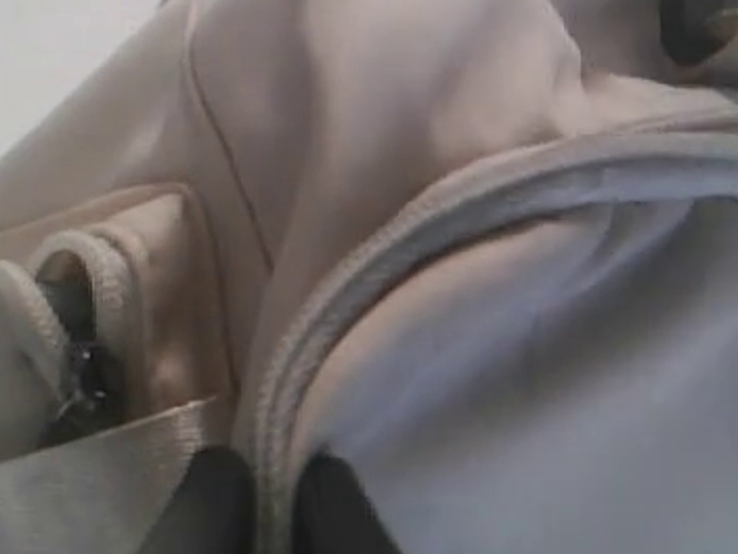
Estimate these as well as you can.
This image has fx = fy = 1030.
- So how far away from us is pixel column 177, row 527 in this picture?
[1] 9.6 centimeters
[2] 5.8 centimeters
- 1
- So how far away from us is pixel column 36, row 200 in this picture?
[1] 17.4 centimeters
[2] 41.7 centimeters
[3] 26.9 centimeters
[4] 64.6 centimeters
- 1
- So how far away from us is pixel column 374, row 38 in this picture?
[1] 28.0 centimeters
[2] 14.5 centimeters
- 2
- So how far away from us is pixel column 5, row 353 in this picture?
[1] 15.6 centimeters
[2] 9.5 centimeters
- 1
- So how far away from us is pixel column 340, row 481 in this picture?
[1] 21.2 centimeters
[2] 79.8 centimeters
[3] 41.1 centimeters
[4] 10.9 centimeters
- 4
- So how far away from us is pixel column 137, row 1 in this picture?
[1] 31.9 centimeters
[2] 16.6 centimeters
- 1
